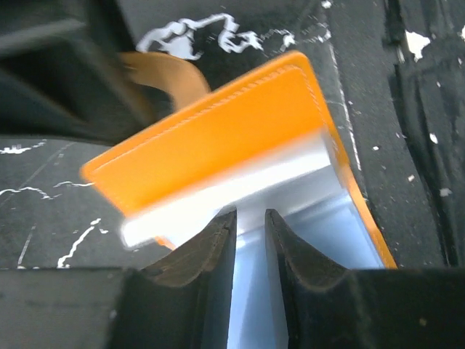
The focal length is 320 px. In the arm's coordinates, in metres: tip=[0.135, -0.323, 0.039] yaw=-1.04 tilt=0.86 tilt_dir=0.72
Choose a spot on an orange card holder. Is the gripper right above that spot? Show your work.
Orange card holder: pixel (220, 138)
Where the gripper would land: (248, 214)
Gap right in the picture ≈ -0.008 m
Gap up in the picture ≈ 0.035 m
Picture right, in the arm's axes = (cos(yaw), sin(yaw)) = (cos(-1.04), sin(-1.04)) = (0.506, -0.862)
Picture up, in the arm's axes = (-sin(yaw), cos(yaw)) = (0.862, 0.506)
Move = gap right × picture right + gap up × picture up = -0.008 × (0.506, -0.862) + 0.035 × (0.862, 0.506) = (0.026, 0.025) m
Goal = tip + move = (0.135, -0.323) + (0.026, 0.025) = (0.161, -0.298) m
Length of the move = √(0.026² + 0.025²) = 0.036 m
Lined up (within 0.02 m)? 0.036 ≥ 0.02, so no
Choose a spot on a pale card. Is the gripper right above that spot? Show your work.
Pale card: pixel (242, 189)
Where the gripper would land: (248, 214)
Gap right in the picture ≈ 0.000 m
Gap up in the picture ≈ 0.013 m
Picture right, in the arm's axes = (cos(yaw), sin(yaw)) = (cos(-1.04), sin(-1.04)) = (0.506, -0.862)
Picture up, in the arm's axes = (-sin(yaw), cos(yaw)) = (0.862, 0.506)
Move = gap right × picture right + gap up × picture up = 0.000 × (0.506, -0.862) + 0.013 × (0.862, 0.506) = (0.011, 0.007) m
Goal = tip + move = (0.135, -0.323) + (0.011, 0.007) = (0.146, -0.316) m
Length of the move = √(0.011² + 0.007²) = 0.013 m
Lined up (within 0.02 m)? 0.013 < 0.02, so yes
